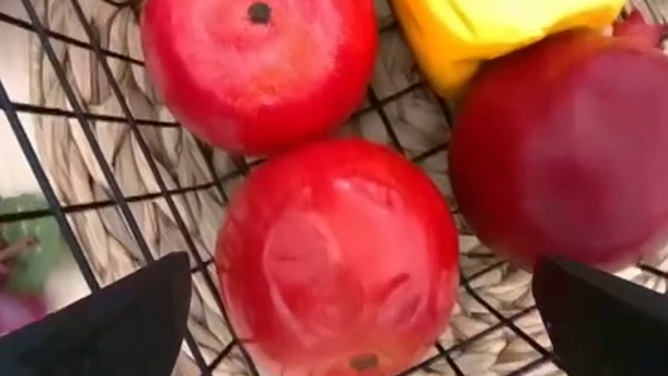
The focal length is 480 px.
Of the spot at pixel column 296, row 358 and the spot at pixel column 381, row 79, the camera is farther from the spot at pixel column 381, row 79.
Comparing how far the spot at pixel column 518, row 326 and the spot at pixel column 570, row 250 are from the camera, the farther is the spot at pixel column 518, row 326.
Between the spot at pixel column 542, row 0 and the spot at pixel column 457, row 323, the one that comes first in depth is the spot at pixel column 542, row 0.
